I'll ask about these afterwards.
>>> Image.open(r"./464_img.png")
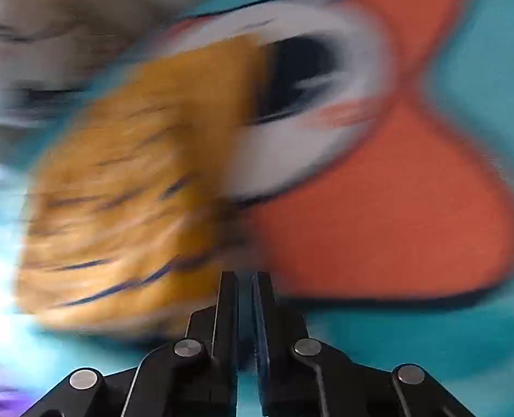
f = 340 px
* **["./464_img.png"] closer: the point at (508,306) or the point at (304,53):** point at (508,306)
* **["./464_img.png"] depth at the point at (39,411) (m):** 0.048
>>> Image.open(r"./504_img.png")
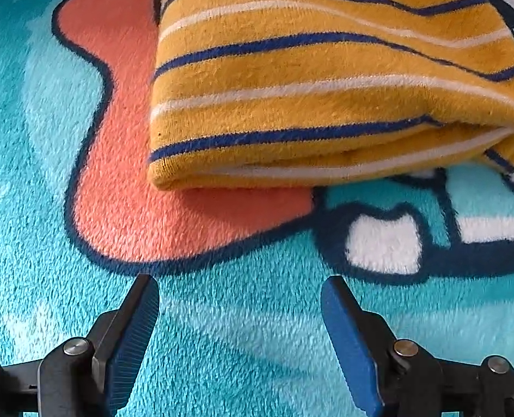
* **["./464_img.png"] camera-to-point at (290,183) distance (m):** 0.215
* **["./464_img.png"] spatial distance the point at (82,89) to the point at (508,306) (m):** 0.607
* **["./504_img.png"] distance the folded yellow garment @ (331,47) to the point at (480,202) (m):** 0.115
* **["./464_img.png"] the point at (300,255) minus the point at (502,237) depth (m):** 0.063
